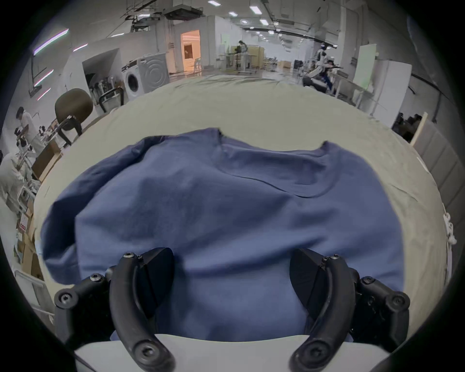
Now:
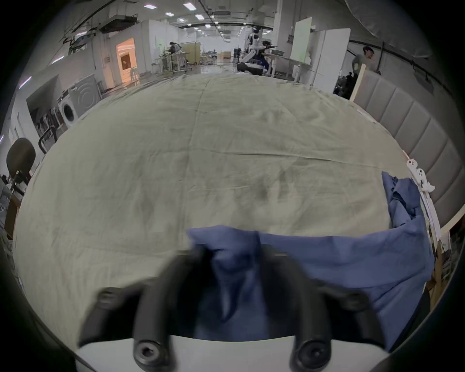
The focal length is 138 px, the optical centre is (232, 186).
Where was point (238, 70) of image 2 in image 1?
[304, 84]
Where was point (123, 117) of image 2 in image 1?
[276, 106]
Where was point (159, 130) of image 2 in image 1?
[346, 145]
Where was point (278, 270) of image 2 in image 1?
on the gripper
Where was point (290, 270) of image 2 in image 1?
on the gripper
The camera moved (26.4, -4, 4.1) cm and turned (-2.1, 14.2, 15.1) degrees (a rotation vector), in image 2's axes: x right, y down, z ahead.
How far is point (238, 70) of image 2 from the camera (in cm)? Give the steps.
Same point in image 1: (304, 84)
Lens distortion: too large to triangulate
Estimated depth ~ 280.8 cm
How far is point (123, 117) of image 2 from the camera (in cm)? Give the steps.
Same point in image 1: (276, 106)
Lens distortion: too large to triangulate
Estimated depth ~ 25.8 cm
